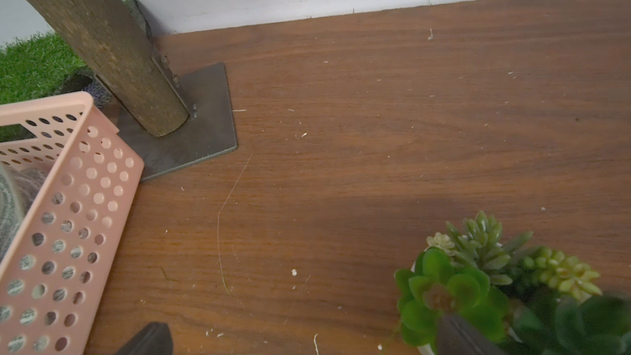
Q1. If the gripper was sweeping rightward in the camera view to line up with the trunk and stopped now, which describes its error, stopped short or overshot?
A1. overshot

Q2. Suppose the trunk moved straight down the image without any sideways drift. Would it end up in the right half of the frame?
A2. no

